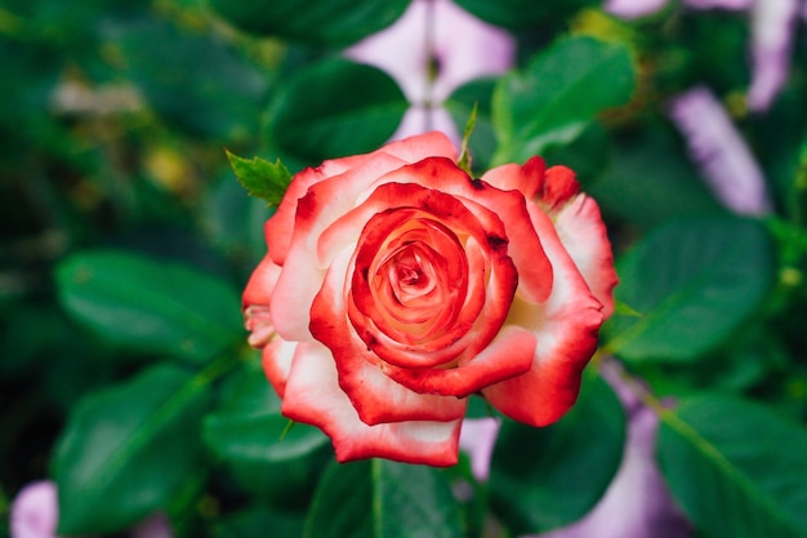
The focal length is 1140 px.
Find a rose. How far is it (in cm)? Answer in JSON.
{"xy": [427, 296], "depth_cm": 26.0}
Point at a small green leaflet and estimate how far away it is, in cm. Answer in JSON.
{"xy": [466, 137], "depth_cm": 27.7}
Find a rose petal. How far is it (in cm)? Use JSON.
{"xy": [554, 339], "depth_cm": 26.3}
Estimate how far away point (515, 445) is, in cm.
35.9
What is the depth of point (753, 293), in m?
0.379
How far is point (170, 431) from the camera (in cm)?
39.9
